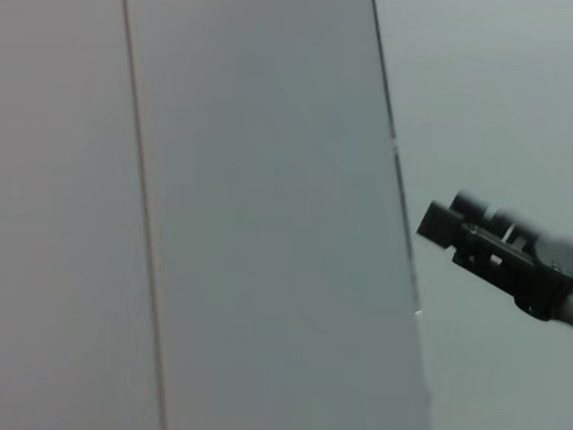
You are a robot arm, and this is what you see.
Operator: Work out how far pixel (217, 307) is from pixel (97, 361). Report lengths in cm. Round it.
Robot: Roughly 12 cm.
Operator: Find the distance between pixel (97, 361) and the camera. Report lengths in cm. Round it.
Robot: Roughly 54 cm.
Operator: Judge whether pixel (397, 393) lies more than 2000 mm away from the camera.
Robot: No.
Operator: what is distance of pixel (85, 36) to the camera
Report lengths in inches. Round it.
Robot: Roughly 24 in.
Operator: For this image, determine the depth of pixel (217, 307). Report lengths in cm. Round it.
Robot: Roughly 65 cm.
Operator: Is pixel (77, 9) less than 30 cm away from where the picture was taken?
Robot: No.
